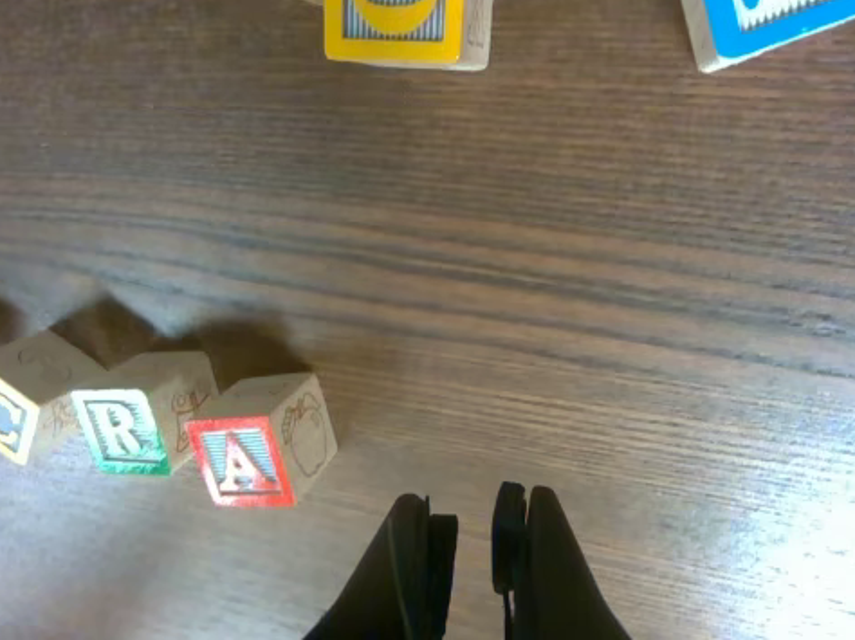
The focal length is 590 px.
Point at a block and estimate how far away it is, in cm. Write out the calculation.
Pixel: (264, 440)
Edge pixels: (198, 464), (331, 423)
Size in pixels = √((331 - 198)² + (464 - 423)²) = 139 px
Physical size ≈ 4.1 cm
Distance = focal length × physical size / size in pixels = 590 × 4.1 / 139 = 17.4 cm
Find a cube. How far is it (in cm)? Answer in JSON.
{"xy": [136, 406], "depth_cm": 17.6}
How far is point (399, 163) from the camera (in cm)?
16.2
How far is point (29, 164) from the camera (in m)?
0.196
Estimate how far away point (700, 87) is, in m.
0.137
